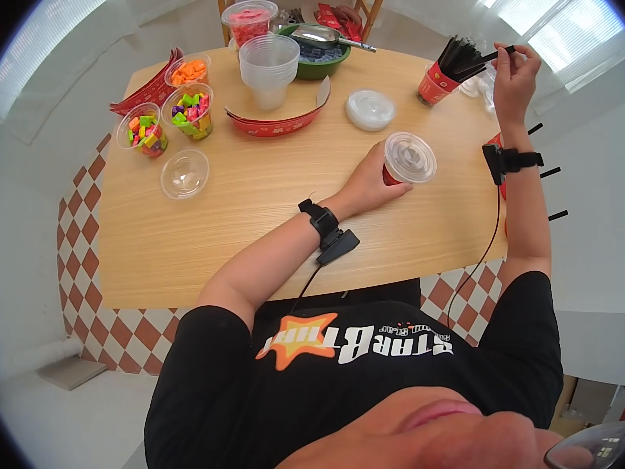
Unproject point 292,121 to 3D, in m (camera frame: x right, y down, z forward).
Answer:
(-0.035, -0.190, 0.374)

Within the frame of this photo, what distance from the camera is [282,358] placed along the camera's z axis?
0.712ft

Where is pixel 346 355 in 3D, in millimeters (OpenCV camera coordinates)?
(35, 128, 230)

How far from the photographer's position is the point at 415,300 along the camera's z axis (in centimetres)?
57.2

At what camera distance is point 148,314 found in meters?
1.006

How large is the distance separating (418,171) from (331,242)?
0.596 ft

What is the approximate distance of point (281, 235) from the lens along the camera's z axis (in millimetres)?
340

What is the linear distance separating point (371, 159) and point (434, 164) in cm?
11.2

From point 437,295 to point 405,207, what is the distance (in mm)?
992

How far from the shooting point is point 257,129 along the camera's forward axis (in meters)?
0.383

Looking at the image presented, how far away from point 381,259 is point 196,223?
1.084ft

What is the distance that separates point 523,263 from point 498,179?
14.8 centimetres

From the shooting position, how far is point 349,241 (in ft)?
1.232

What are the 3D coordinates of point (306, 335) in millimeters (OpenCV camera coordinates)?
(-7, 111, 250)

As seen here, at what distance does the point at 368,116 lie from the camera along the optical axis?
0.431 metres

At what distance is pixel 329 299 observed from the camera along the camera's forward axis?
1.676 ft

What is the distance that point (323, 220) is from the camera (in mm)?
353

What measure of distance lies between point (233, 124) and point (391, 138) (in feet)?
0.971
